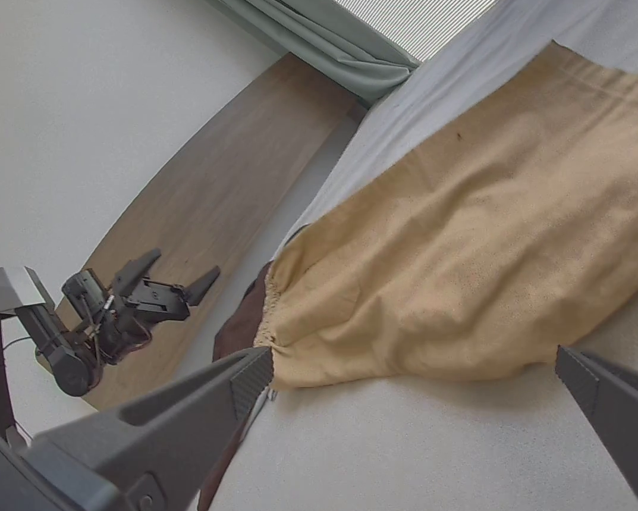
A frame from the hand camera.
- Camera distance of the point at (514, 375)? I need it in cm.
- approx. 12.5 centimetres
- Range to the point at (298, 144)? I need it in cm.
- approx. 115.9 centimetres
- Camera-to-point at (392, 66) range? I need it in cm.
- approx. 103.0 centimetres
- How far is it from the point at (514, 375) over to the point at (392, 66)? I need it in cm.
- approx. 121.4 centimetres
- The point at (210, 403): more than 12 centimetres from the lens or not? Answer yes or no.
- no
- Please report the distance between the lens and the point at (216, 132). I need it in cm.
- approx. 107.2 centimetres
- Report the point-to-point distance between the point at (361, 93) and the point at (298, 144). I need it in cm.
- approx. 34.4 centimetres
